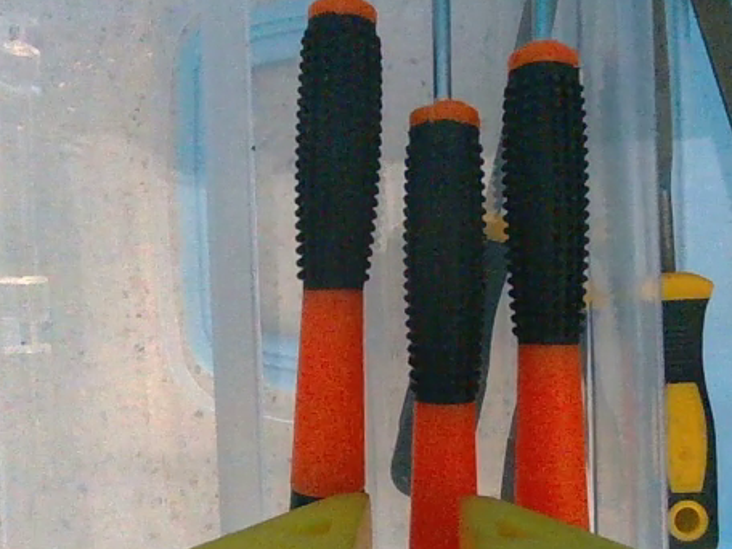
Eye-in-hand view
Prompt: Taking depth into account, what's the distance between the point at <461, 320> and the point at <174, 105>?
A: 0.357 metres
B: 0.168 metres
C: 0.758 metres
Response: B

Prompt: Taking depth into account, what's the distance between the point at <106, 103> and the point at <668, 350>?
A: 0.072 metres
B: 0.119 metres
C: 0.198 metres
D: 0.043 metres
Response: C

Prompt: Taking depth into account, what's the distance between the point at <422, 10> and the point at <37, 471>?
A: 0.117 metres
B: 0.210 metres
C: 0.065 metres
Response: B

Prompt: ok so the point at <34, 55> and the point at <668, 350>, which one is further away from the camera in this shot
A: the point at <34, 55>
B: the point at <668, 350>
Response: A

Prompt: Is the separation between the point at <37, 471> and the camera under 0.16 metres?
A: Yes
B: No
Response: B

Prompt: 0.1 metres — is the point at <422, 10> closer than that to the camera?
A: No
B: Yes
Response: A

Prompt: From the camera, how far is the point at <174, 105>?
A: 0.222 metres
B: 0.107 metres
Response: A

